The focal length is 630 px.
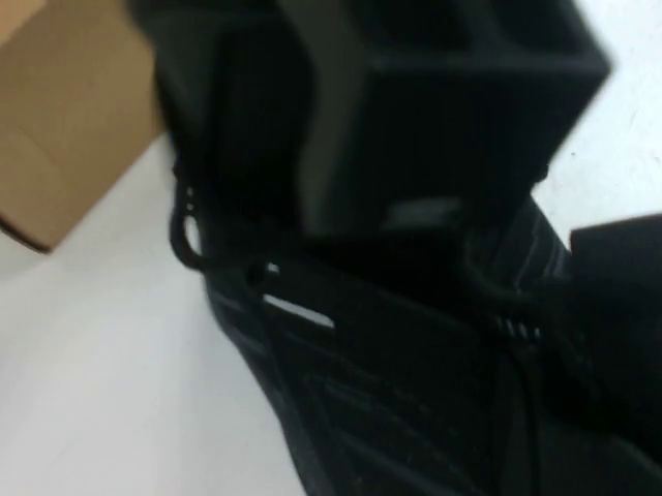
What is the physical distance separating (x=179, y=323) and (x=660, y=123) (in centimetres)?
28.2

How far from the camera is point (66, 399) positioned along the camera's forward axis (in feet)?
1.051

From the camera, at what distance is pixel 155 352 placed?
1.065 ft

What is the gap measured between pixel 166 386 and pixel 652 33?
335 millimetres

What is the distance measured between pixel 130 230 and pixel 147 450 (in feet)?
0.384

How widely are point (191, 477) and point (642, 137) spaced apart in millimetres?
295

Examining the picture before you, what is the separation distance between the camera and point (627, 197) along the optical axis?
1.097 ft

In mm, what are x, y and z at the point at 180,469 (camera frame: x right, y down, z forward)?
(-71, 101, 307)

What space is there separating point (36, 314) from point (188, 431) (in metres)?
0.105

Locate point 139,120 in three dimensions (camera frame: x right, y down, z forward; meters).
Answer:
(-0.101, -0.076, 0.339)

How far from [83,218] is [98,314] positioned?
5.6cm

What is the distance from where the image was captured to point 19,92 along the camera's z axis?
25.8cm

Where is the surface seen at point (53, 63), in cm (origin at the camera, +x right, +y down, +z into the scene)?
(-11.4, -8.3, 26.4)

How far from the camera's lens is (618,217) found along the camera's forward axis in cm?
33.2

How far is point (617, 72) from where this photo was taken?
357 mm

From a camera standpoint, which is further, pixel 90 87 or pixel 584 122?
pixel 584 122

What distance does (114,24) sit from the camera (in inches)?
11.05

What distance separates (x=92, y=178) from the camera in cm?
33.4

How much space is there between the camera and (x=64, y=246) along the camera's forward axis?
34.6cm

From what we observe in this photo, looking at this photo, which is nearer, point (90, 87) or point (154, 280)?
point (90, 87)

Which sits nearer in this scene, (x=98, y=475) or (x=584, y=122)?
(x=98, y=475)
